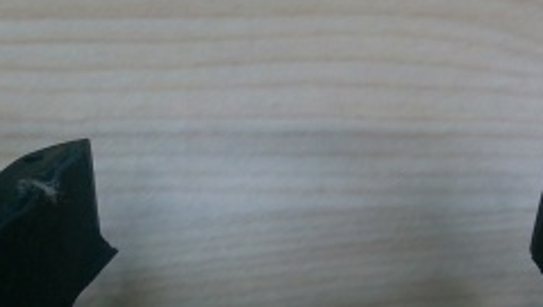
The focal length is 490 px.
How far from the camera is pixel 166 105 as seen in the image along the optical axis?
13.2 cm

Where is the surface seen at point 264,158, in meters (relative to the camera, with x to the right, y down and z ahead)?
(-0.002, 0.001, 0.125)

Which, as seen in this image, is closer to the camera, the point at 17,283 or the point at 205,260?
the point at 17,283

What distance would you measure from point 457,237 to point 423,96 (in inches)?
1.57

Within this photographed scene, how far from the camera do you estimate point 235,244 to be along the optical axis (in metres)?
0.115

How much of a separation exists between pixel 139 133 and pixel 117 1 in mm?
47

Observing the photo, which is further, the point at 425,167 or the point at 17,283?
the point at 425,167

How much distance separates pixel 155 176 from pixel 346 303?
0.055m

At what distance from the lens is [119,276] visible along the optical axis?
4.38 inches

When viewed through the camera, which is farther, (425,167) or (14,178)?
(425,167)

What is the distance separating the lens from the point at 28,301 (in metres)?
0.074

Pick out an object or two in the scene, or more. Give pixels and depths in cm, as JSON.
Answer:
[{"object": "table", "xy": [335, 23], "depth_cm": 14.6}]

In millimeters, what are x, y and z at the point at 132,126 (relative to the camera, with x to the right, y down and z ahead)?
(-36, -7, 129)

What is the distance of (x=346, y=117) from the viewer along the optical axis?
131 millimetres

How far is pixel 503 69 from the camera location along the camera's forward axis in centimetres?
13.9

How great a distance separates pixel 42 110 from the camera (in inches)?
5.15

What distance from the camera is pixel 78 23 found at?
145 mm

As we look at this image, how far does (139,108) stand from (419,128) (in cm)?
7.4
